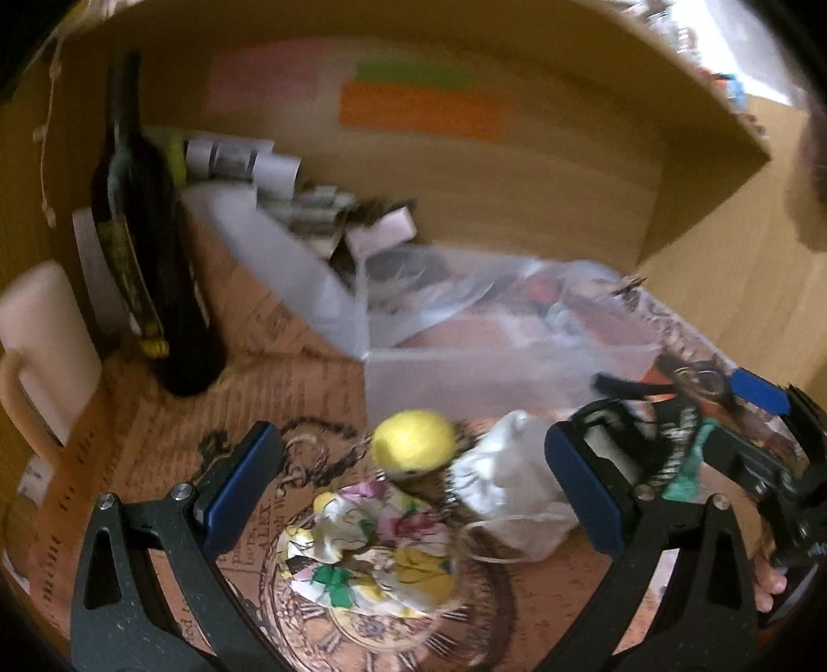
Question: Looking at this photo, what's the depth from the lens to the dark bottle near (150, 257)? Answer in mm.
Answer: Close to 161 mm.

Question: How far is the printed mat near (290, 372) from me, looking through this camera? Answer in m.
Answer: About 0.251 m.

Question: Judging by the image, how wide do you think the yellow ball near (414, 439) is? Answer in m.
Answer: My estimate is 0.048 m.

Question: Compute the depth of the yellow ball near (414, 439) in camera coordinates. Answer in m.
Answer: It's roughly 0.163 m from the lens.

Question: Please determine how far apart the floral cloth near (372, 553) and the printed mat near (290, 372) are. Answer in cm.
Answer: Roughly 16.1 cm in a straight line.

